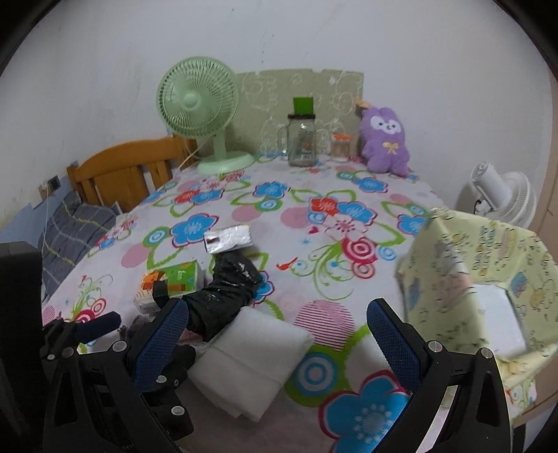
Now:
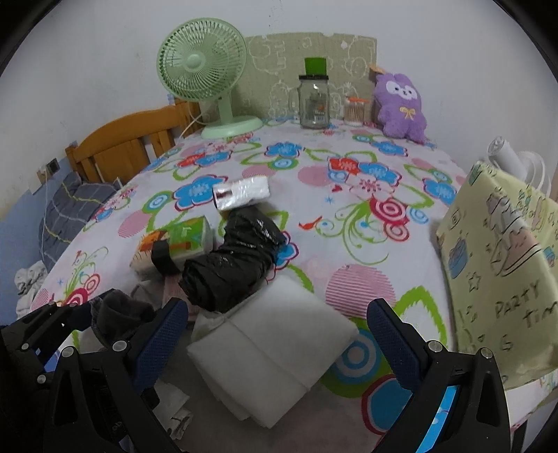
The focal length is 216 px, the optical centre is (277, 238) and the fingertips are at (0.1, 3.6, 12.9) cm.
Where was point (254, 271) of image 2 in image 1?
[236, 305]
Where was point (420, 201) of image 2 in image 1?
[391, 239]
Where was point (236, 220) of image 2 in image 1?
[222, 263]
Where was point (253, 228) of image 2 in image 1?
[235, 270]
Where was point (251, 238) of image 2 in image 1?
[234, 278]
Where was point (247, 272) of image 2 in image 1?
[231, 306]
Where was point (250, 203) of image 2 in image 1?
[234, 248]
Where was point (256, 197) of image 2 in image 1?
[239, 243]
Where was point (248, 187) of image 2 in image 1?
[232, 234]
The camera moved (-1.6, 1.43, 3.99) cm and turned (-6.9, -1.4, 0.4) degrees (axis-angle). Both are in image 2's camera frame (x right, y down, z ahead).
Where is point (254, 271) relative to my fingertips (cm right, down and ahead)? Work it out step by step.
Same point in image 1: (236, 305)
Lens distortion: too large to triangulate
Depth by eye ≈ 14.6 cm
Right of the camera = (x - centre x) × depth / focal length = (254 - 277) × 14.6 / 216 = -1.6 cm
Down from the camera = (y - centre y) × depth / focal length = (271 - 238) × 14.6 / 216 = 2.2 cm
From the fingertips = (right, down, depth) - fingertips = (-1.6, 2.2, 14.6) - (0.1, 3.6, 12.9) = (-1.7, -1.4, 1.7) cm
Would the fingertips close on that exact spot? no
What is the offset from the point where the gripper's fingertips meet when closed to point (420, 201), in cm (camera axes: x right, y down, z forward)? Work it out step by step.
Same point in image 1: (391, 239)
Lens distortion: too large to triangulate
Depth by eye ≈ 23.3 cm
Right of the camera ≈ 18.7 cm
Down from the camera ≈ -4.9 cm
From the fingertips = (right, down, depth) - fingertips = (18.7, -4.9, 23.3) - (0.1, 3.6, 12.9) = (18.6, -8.5, 10.4) cm
Would the fingertips close on that exact spot? no
